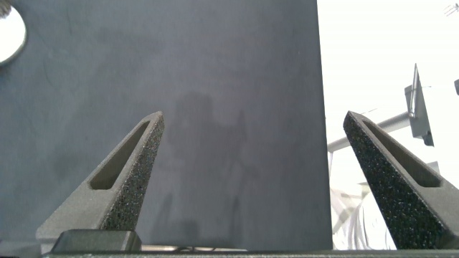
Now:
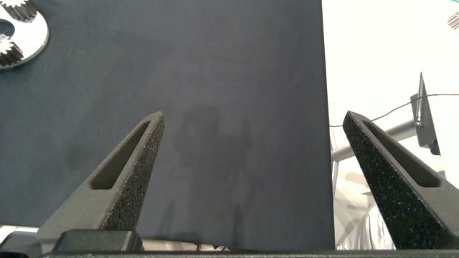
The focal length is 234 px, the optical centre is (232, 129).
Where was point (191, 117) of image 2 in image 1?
[184, 118]
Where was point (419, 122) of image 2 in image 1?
[413, 113]
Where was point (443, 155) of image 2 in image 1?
[437, 147]
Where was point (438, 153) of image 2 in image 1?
[431, 144]
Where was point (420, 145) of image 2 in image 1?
[414, 136]
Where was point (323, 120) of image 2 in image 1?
[319, 116]
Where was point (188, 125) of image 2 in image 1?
[182, 126]
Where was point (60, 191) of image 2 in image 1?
[49, 202]
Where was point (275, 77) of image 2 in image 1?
[270, 73]
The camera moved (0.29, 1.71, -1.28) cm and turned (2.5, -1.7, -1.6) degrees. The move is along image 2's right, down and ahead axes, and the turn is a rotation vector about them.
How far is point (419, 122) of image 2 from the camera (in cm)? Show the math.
In image 1: (413, 113)
Lens distortion: small
With the camera's turn undone = (413, 113) rotated by (-2.5, 1.7, 1.6) degrees = (424, 128)
Disparity in y = 128 - 122 = 6 px, too small to triangulate
Depth by eye: about 60.5 cm
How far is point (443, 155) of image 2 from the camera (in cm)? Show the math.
In image 1: (437, 147)
Lens distortion: small
With the camera's turn undone = (437, 147) rotated by (-2.5, 1.7, 1.6) degrees = (450, 164)
Disparity in y = 164 - 155 = 9 px, too small to triangulate
Depth by eye: about 54.3 cm
